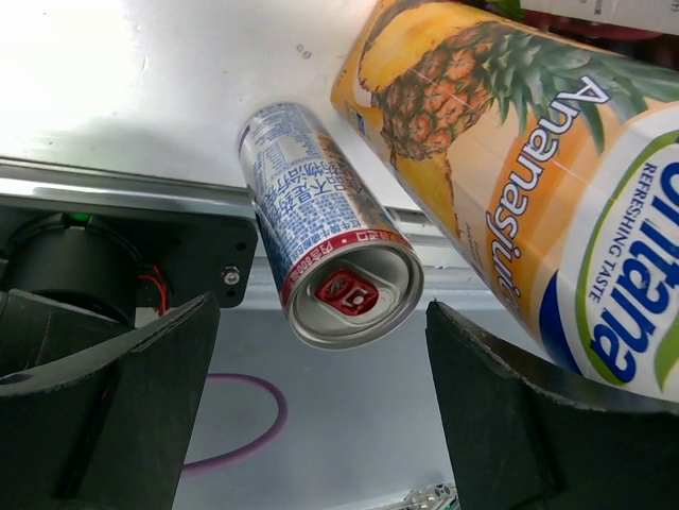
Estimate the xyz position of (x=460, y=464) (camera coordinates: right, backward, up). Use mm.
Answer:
(32, -107, -53)

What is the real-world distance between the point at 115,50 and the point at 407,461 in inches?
23.99

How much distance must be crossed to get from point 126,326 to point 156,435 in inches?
3.53

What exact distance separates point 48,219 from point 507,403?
23.4cm

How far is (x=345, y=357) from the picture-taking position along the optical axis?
0.393 meters

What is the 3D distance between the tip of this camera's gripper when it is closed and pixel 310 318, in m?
0.006

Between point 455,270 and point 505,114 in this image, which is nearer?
point 505,114

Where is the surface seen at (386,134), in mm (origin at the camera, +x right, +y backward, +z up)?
(20, -174, 52)

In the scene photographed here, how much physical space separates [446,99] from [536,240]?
0.064 meters

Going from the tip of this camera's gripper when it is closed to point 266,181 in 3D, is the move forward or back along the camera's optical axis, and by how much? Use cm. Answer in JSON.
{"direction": "forward", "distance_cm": 2.7}

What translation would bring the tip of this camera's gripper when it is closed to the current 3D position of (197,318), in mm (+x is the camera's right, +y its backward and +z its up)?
(-37, 22, -1)

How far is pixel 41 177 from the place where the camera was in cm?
21.4

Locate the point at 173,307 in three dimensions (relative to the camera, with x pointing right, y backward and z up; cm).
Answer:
(-11.0, -27.7, -3.3)

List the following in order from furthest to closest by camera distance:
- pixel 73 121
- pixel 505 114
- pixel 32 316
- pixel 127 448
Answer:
pixel 73 121 > pixel 32 316 > pixel 505 114 > pixel 127 448

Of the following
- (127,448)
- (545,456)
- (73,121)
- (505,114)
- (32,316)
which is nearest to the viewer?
(545,456)

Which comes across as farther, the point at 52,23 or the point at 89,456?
the point at 52,23

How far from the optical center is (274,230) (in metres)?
0.158

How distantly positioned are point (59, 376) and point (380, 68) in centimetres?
16.7

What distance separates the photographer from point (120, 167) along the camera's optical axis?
0.738ft

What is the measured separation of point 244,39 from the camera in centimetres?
20.5

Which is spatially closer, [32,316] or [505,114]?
[505,114]

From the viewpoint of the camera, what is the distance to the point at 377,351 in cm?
40.3

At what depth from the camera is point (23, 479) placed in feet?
0.205

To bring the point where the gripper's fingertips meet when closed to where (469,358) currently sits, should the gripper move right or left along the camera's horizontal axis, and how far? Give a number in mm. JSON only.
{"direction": "right", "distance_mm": 38}

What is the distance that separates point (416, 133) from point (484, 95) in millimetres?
30

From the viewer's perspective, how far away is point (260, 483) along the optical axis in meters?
0.502

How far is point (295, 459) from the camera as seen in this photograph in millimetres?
491
